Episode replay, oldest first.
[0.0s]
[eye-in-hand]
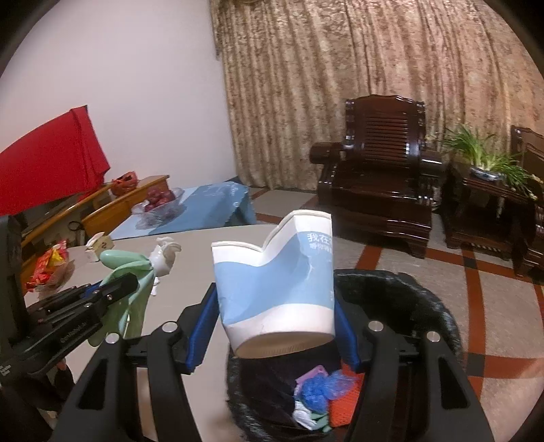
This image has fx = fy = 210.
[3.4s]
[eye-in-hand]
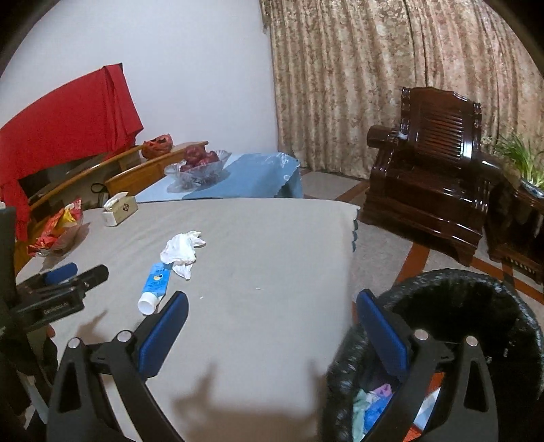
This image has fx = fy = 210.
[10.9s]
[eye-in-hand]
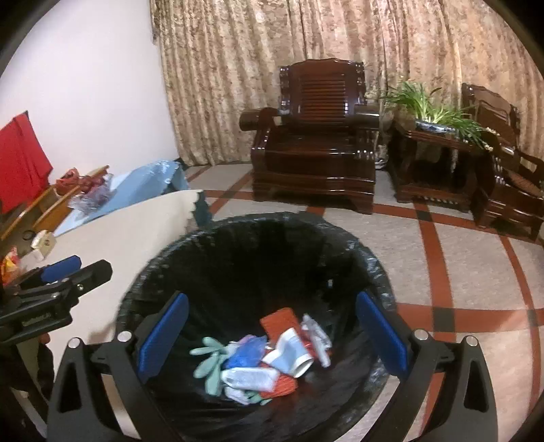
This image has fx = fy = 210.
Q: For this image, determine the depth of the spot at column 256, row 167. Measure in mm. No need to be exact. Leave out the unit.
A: 1311
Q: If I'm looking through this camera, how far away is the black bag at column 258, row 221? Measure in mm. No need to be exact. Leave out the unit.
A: 327
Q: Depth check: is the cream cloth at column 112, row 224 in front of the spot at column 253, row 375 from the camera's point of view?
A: nope
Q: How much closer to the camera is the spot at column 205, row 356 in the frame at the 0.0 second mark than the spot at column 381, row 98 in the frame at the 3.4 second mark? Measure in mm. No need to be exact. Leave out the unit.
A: 1160
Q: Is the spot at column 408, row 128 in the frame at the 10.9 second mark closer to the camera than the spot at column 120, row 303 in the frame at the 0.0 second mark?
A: nope
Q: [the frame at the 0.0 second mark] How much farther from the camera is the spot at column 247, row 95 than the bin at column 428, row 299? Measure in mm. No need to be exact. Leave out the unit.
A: 1860
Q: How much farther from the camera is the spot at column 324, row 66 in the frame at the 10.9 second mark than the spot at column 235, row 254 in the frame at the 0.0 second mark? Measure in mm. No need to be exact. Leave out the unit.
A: 1137
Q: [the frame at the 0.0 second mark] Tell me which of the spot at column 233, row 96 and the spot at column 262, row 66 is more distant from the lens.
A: spot at column 233, row 96
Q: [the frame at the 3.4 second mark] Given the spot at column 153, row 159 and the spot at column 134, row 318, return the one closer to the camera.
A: spot at column 134, row 318
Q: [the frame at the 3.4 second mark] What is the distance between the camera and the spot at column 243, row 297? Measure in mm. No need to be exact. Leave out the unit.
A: 281
